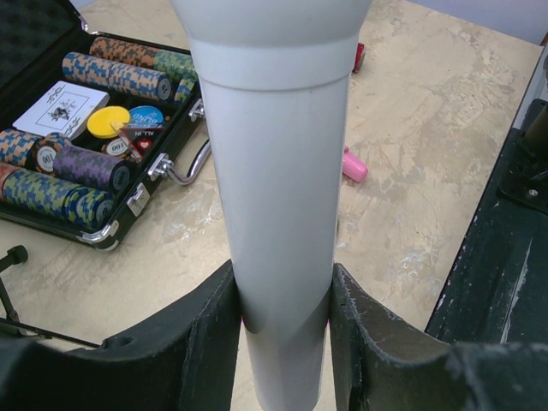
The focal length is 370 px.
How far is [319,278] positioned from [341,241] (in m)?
0.28

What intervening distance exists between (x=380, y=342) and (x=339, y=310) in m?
0.04

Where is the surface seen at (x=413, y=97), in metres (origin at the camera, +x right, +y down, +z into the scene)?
(0.200, -0.156, 0.513)

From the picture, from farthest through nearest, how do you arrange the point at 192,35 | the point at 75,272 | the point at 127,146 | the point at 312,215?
the point at 127,146 → the point at 75,272 → the point at 312,215 → the point at 192,35

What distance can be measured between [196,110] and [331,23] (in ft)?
1.34

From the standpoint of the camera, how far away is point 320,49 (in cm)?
6.9

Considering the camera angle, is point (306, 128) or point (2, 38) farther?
point (2, 38)

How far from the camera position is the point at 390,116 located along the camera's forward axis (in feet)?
1.61

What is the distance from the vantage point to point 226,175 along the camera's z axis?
91 millimetres

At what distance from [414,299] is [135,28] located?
0.59 meters

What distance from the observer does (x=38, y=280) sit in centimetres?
37.1

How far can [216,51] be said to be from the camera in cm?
7.1

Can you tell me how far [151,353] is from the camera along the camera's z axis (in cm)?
6.3

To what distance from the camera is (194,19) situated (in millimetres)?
68

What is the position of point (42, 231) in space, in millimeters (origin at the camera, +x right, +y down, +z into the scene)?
(-232, 26, 388)

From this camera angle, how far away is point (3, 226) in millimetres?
407

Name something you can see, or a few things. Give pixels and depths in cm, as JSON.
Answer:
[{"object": "white mic", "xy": [278, 171], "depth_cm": 8.5}]
